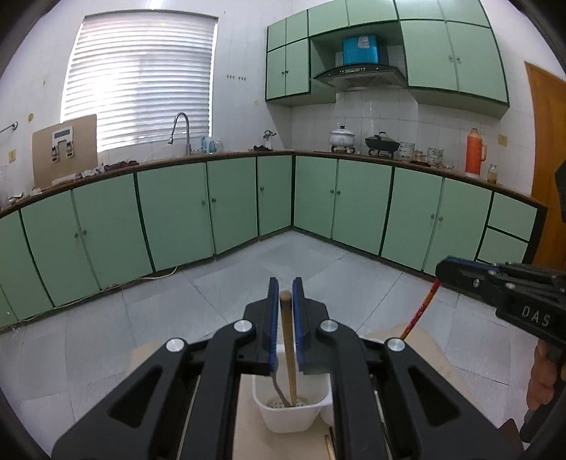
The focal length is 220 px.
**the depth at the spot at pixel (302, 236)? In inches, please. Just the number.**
80.6

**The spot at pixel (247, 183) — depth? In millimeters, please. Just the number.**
1638

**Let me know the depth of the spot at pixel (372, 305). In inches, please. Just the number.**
44.4

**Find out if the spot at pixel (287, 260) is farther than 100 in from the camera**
No

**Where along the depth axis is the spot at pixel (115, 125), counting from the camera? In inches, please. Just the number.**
46.2

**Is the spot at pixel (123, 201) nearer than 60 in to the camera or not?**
Yes

